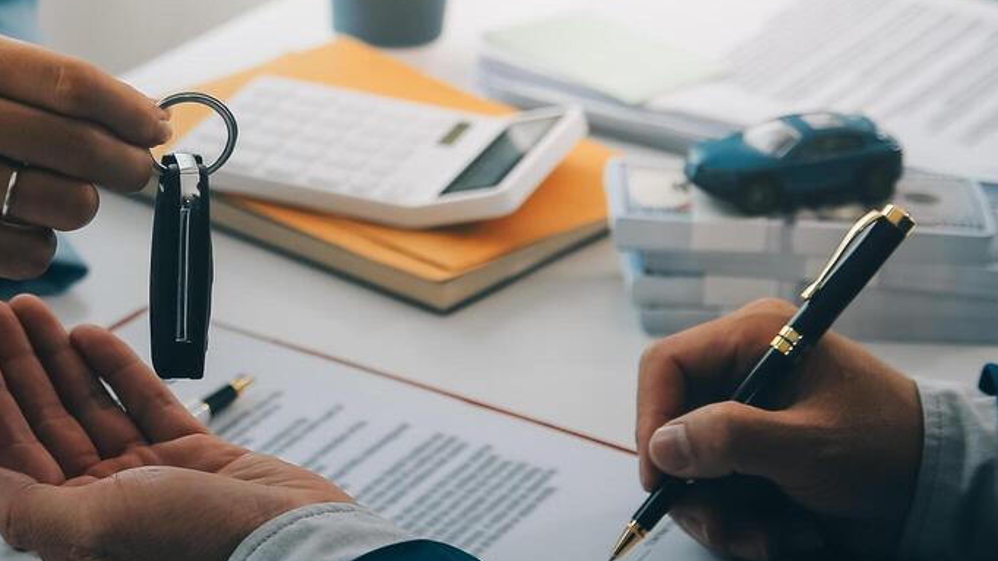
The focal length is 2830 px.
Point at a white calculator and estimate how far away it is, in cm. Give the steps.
Position in the image: (385, 154)
Edges: (177, 141), (556, 163)
Apparent size = √((556 − 177)² + (163 − 141)²) = 380 px
True size ≈ 14.5 cm
Distance from the camera = focal length × true size ÷ apparent size = 2830 × 14.5 ÷ 380 = 108.0 cm
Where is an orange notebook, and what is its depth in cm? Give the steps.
Position in the image: (397, 249)
Edges: (174, 128), (600, 236)
Apparent size = √((600 − 174)² + (236 − 128)²) = 439 px
True size ≈ 16.4 cm
Distance from the camera = focal length × true size ÷ apparent size = 2830 × 16.4 ÷ 439 = 105.7 cm
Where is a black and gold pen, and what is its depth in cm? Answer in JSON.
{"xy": [793, 342], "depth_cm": 86.6}
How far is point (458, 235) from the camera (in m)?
1.047
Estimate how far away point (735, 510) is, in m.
0.860
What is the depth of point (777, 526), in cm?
85.7
